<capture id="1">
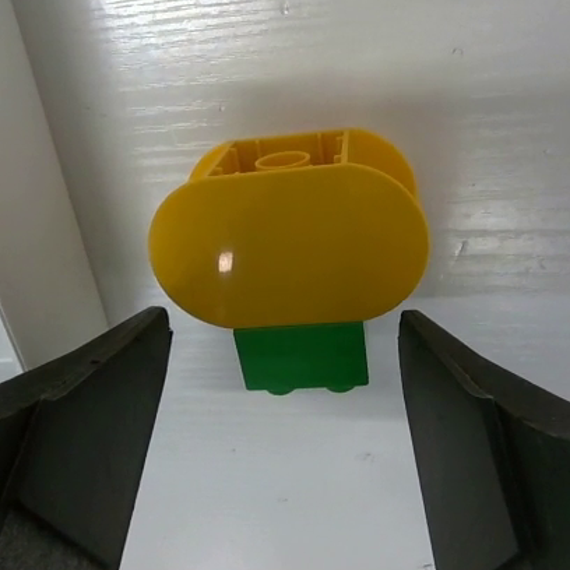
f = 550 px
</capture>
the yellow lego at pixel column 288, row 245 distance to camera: 4in
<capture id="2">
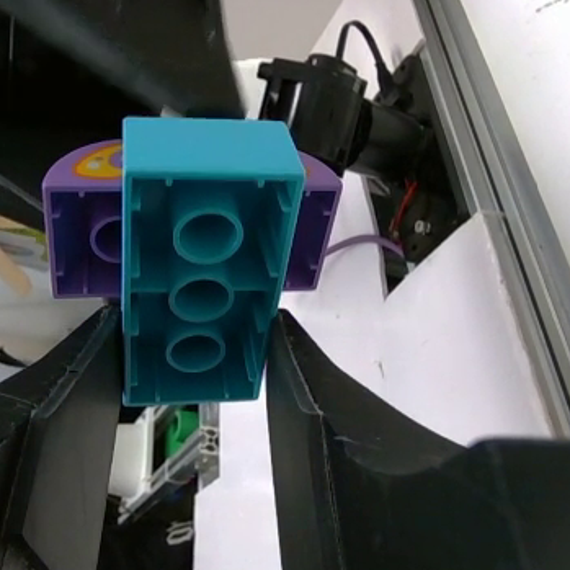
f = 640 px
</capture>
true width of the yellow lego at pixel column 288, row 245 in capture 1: 2in
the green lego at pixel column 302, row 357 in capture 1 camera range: 5in
